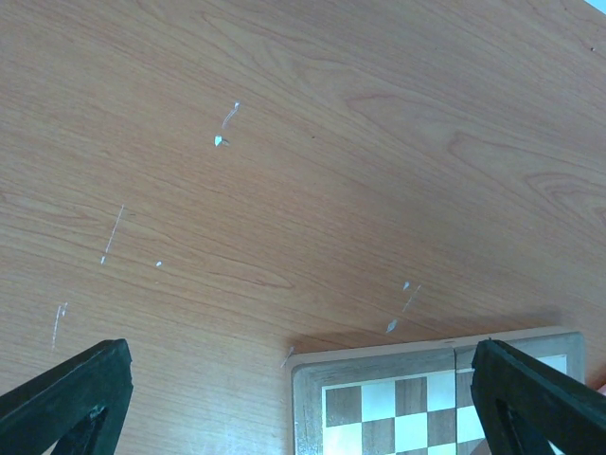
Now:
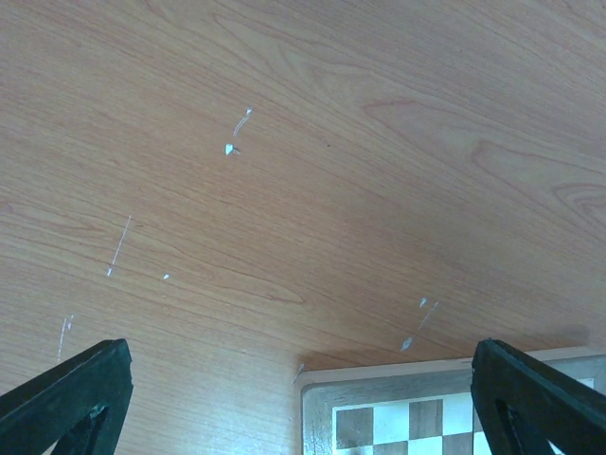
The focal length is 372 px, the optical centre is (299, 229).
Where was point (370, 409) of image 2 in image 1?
[358, 387]
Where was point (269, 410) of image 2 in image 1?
[260, 393]
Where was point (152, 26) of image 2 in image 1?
[143, 22]
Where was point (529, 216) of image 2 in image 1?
[504, 203]
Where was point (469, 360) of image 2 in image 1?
[450, 341]
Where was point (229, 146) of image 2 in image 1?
[218, 137]
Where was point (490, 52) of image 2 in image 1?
[463, 49]
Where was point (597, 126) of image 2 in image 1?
[564, 119]
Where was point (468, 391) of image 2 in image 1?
[450, 369]
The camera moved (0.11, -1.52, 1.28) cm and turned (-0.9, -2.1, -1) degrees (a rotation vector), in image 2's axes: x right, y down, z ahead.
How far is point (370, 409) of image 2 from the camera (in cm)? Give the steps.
Same point in image 1: (358, 387)
Lens distortion: small
Without the rotation = (358, 387) rotated by (0.9, 2.1, 1) degrees = (369, 382)
Disparity in y = 382 - 409 = -27 px
Pixels from centre = 382 - 229 = 153 px
Depth = (focal length × move down - pixels from centre × move ahead) / disparity = (372 × (-1.52) - 153 × 1.28) / (-27) = (-565.44 - 195.84) / (-27) = -761.28 / (-27) = 28.2 cm
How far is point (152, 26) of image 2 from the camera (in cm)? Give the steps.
Same point in image 1: (143, 22)
Lens distortion: small
Without the rotation = (143, 22) rotated by (0.9, 2.1, 1) degrees = (161, 15)
Disparity in y = 15 - 26 = -11 px
Pixels from centre = 15 - 229 = -214 px
Depth = (focal length × move down - pixels from centre × move ahead) / disparity = (372 × (-1.52) - (-214) × 1.28) / (-11) = (-565.44 - (-273.92)) / (-11) = -291.52 / (-11) = 26.5 cm
